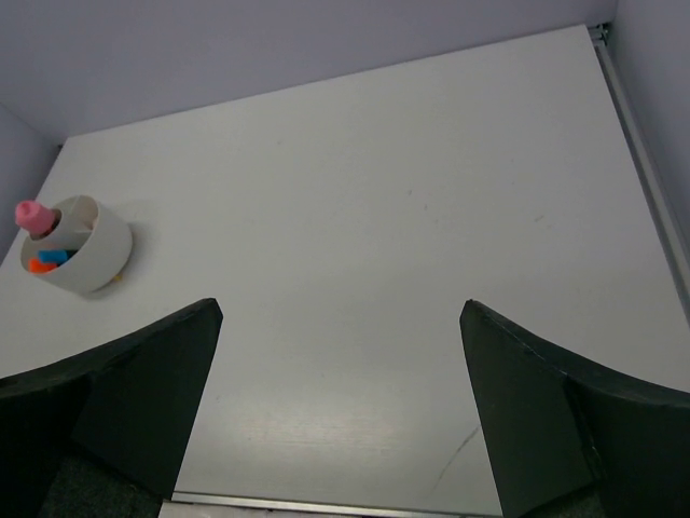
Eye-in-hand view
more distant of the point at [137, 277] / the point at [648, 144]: The point at [137, 277].
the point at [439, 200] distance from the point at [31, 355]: 0.691 meters.
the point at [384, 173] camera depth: 0.648 meters.
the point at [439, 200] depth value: 0.596 meters.
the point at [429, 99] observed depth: 0.696 meters.
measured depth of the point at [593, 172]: 0.548 meters.
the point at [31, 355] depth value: 0.679 meters.
